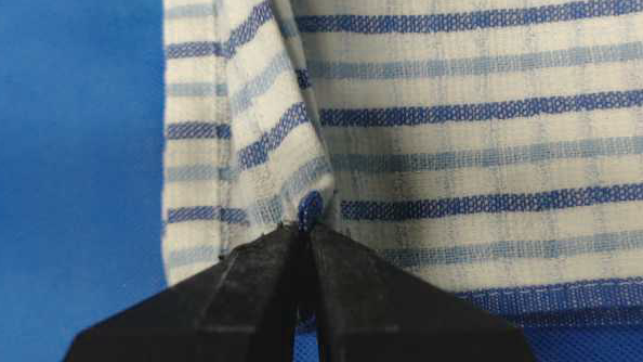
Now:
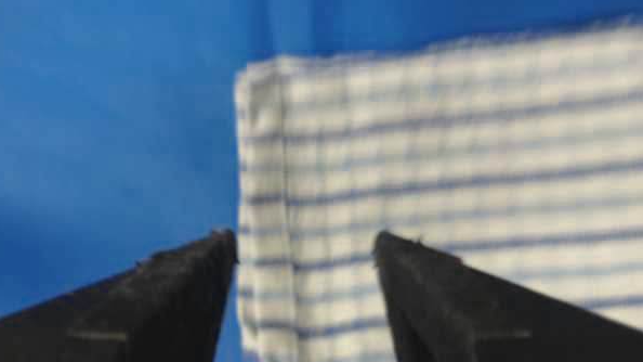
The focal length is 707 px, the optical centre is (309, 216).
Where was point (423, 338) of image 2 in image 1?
on the gripper
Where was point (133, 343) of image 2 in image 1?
on the gripper
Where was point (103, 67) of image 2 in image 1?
out of view
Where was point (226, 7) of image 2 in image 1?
out of view
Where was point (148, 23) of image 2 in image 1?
out of view
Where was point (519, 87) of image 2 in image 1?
out of view
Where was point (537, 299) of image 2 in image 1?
on the gripper
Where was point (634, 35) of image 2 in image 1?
out of view
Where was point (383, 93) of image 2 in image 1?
out of view
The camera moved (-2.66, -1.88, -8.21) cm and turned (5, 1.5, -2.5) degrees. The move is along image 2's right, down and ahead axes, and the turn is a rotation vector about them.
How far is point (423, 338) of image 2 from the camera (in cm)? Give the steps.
Match in image 1: it moves with the camera, so can't triangulate
Depth by eye ≈ 11.8 cm
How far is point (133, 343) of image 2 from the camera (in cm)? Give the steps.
Match in image 1: it moves with the camera, so can't triangulate
Depth by eye ≈ 8.5 cm
